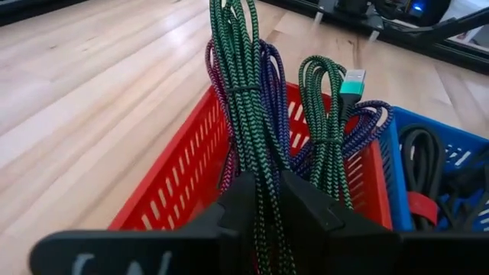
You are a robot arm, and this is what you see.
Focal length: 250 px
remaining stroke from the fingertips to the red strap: 2.2 centimeters
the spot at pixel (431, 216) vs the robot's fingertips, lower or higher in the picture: Lower
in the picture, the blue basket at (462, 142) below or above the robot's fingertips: Above
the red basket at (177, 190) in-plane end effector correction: Left by 4.8 centimeters / down by 1.7 centimeters
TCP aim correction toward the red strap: Right by 9.1 centimeters / down by 2.8 centimeters
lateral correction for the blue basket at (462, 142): Right
